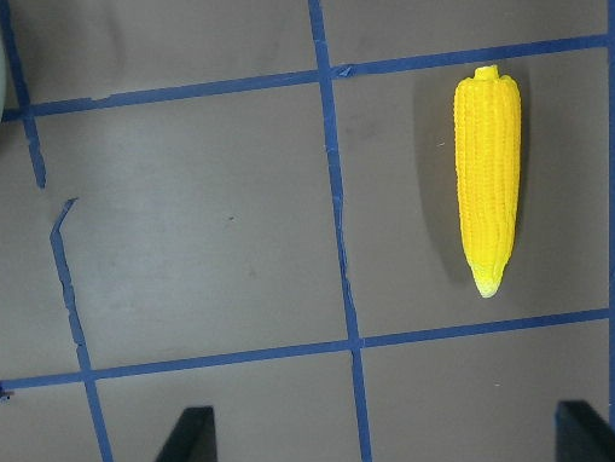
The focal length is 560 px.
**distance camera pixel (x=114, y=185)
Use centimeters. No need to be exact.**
about 48 cm

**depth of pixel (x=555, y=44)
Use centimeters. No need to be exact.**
about 44 cm

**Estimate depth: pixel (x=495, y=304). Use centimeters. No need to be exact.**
about 50 cm

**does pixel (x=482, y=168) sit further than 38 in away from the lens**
no

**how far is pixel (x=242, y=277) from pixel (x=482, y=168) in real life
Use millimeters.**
about 223 mm

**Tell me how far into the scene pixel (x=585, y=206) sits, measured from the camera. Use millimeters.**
about 471 mm

